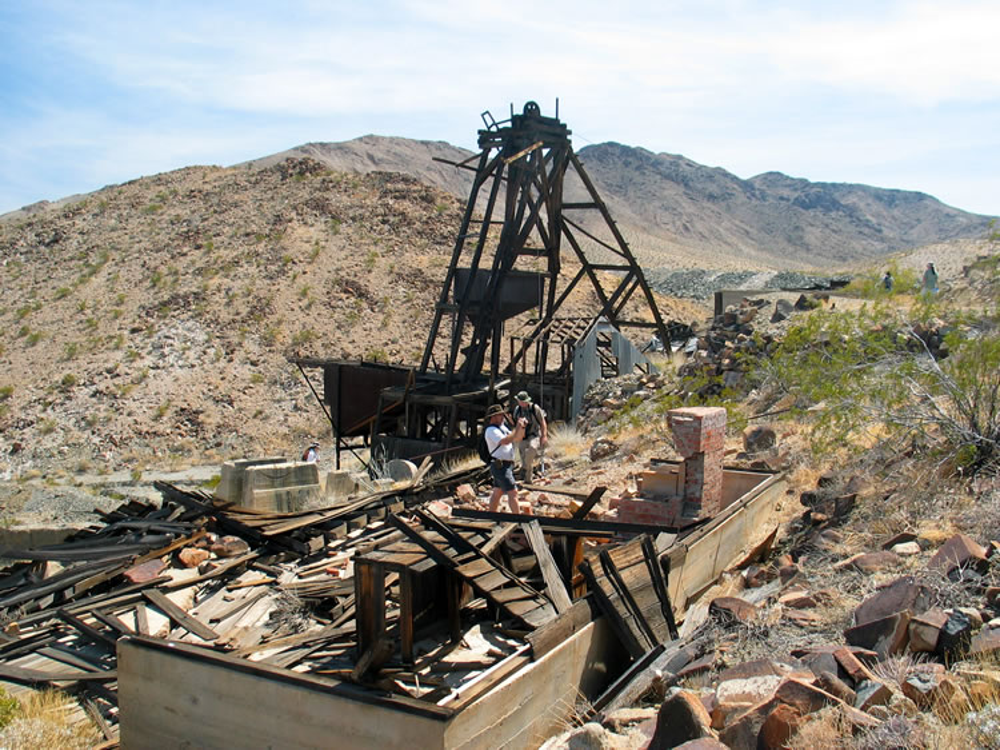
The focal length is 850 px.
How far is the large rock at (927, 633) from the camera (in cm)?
533.2
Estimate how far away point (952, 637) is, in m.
5.254
